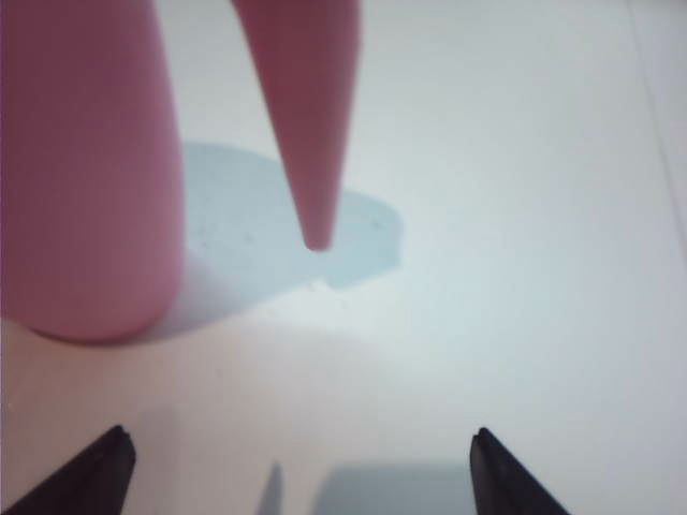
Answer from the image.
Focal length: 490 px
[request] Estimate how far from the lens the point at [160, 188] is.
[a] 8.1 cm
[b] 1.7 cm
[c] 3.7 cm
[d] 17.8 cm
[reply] [d] 17.8 cm
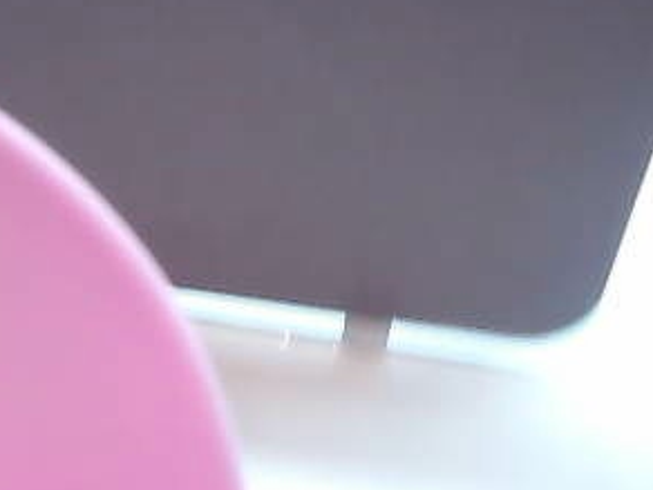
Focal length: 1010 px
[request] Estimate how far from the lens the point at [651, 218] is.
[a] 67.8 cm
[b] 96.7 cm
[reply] [a] 67.8 cm
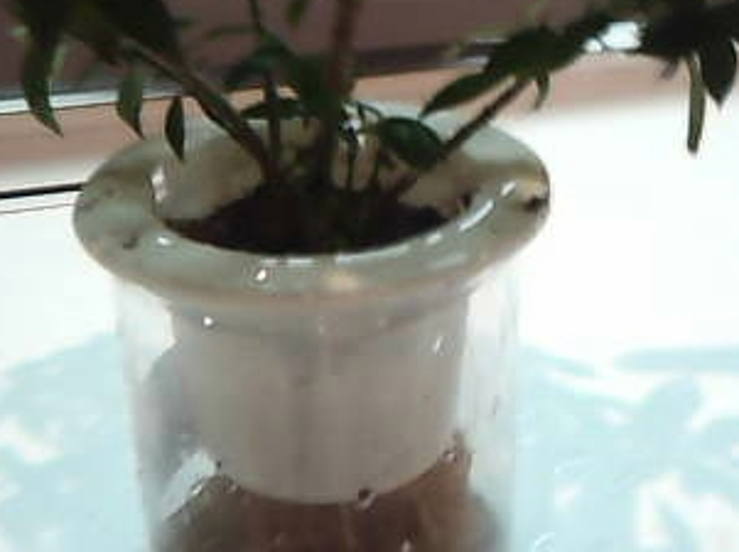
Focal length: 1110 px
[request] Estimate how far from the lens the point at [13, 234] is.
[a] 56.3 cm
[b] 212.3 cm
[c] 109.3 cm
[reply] [a] 56.3 cm
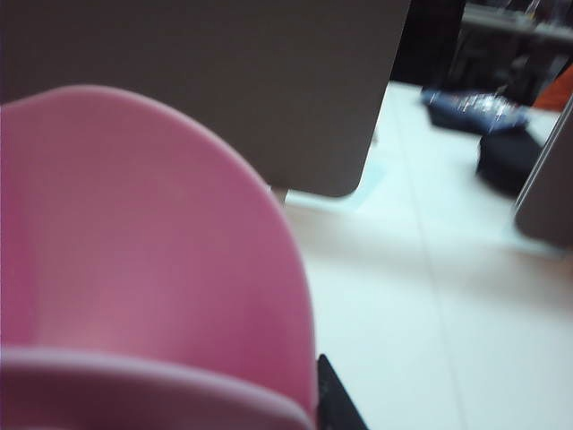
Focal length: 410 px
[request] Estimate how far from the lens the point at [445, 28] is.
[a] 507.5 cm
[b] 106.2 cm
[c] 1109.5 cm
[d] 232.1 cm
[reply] [d] 232.1 cm
